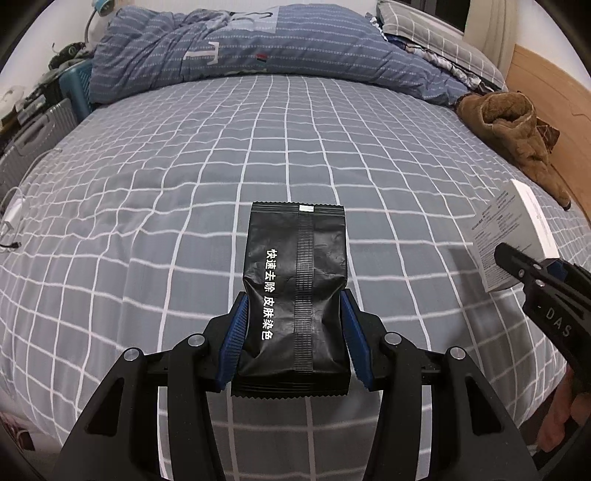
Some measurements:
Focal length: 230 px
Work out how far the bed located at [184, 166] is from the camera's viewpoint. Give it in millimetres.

246

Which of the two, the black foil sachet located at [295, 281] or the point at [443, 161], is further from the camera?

point at [443, 161]

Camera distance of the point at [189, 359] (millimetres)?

63

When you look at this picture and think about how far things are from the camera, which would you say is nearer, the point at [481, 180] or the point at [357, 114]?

point at [481, 180]

